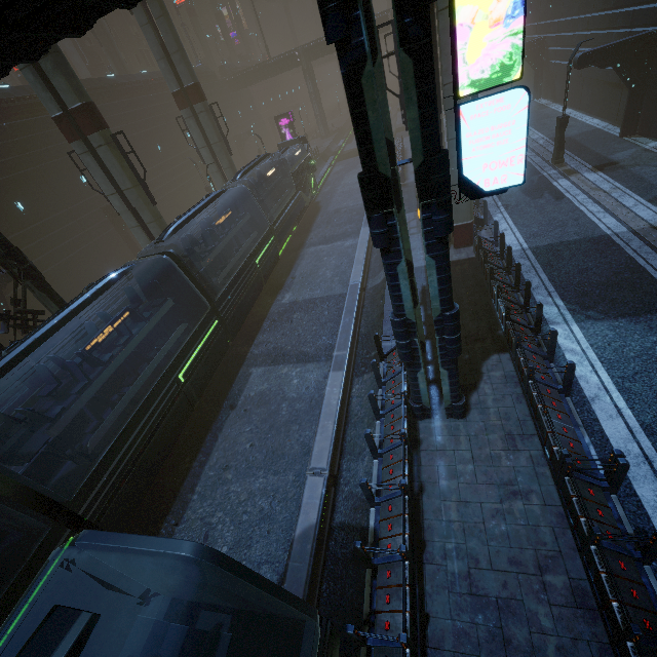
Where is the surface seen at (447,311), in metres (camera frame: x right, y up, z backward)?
(2.44, 0.35, -6.75)

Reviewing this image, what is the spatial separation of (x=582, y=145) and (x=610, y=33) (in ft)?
24.3

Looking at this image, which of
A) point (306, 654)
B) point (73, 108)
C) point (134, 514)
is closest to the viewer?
point (306, 654)

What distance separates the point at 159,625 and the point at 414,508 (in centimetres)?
528

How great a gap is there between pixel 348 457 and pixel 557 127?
21.5 meters

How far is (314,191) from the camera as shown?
1204 inches

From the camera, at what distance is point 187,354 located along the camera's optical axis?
1224cm

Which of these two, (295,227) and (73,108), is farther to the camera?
(295,227)

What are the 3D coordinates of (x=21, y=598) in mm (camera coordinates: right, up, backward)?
(-6435, -5661, -6875)

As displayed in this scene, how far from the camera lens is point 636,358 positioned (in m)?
8.75

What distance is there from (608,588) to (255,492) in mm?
8444

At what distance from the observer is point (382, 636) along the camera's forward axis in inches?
204

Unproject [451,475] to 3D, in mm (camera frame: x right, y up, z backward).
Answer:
(2932, -3521, -7852)

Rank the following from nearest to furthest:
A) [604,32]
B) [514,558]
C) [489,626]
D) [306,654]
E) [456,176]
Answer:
[306,654] → [489,626] → [514,558] → [456,176] → [604,32]

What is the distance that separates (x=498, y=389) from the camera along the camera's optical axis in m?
9.25

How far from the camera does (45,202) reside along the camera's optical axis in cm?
2484

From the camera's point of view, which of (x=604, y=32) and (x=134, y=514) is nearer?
(x=134, y=514)

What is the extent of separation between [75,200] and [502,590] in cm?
3538

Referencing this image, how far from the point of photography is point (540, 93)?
3281cm

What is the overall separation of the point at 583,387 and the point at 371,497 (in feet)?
20.5

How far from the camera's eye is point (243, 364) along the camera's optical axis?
50.5 ft

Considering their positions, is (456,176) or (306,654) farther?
(456,176)

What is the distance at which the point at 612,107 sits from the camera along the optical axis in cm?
2203
